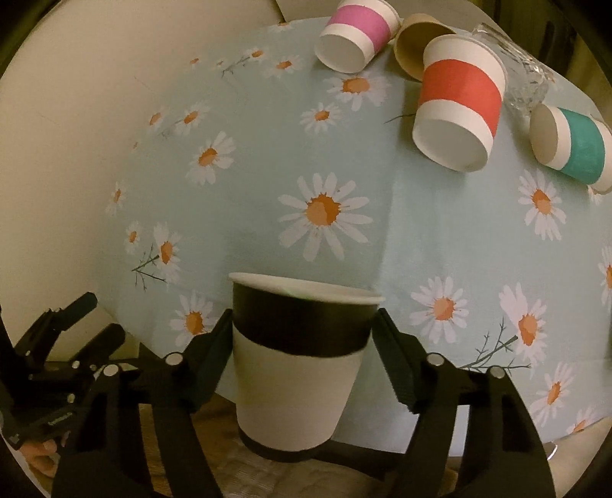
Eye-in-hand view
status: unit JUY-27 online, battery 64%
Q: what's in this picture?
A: A black gripper is holding a black-and-white paper cup at the edge of a daisy-print table, with several other cups at the far side.
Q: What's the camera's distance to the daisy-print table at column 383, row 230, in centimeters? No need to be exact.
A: 14cm, roughly.
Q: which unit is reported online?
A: Unit JUY-27 is online.
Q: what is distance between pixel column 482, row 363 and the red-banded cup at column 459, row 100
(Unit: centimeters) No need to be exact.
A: About 16cm.
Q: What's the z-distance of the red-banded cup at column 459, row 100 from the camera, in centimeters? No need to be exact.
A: 9cm or so.
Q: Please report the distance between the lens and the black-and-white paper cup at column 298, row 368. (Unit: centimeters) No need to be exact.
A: Around 8cm.
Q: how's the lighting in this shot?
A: It's a bit dim with a warm, yellowish tint.
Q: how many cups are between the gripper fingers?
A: Just one
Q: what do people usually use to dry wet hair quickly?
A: A hair dryer
